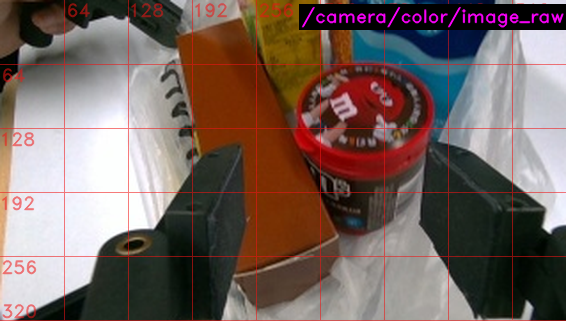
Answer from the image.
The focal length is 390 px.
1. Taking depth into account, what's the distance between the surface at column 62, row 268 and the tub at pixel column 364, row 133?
Just about 19.4 cm.
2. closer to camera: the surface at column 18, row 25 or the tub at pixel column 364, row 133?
That would be the tub at pixel column 364, row 133.
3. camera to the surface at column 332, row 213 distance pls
Its depth is about 20.6 cm.
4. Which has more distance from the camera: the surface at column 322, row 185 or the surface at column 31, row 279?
The surface at column 31, row 279 is more distant.
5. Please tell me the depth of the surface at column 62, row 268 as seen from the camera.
23.6 cm.
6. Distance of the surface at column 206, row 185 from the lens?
The depth is 8.1 cm.
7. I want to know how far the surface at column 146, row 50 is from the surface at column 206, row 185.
Close to 31.8 cm.
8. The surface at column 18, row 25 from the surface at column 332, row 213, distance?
About 29.8 cm.
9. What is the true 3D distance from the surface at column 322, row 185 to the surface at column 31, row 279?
That's roughly 18.1 cm.
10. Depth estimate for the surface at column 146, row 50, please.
About 35.9 cm.
